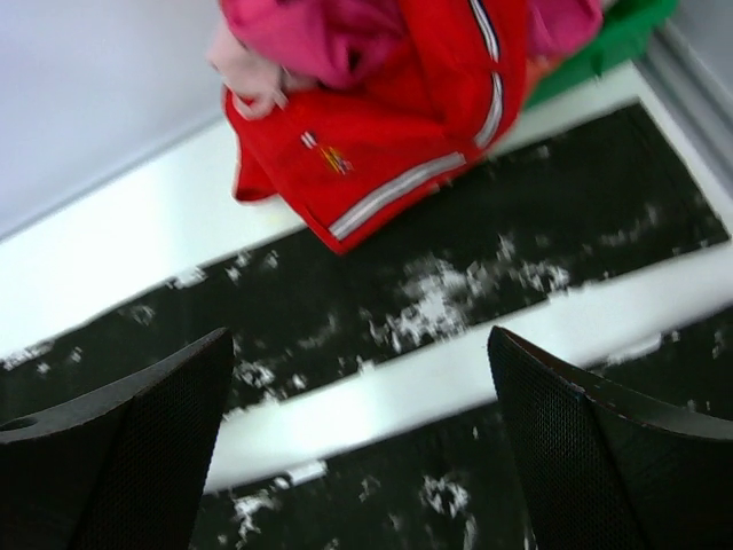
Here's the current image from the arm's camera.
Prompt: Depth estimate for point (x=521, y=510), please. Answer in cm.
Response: 32.9

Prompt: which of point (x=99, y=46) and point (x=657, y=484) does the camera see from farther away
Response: point (x=99, y=46)

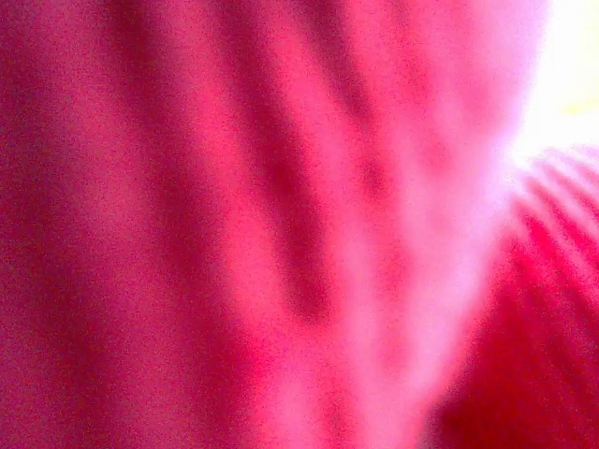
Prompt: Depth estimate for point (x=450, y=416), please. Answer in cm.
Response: 3.3

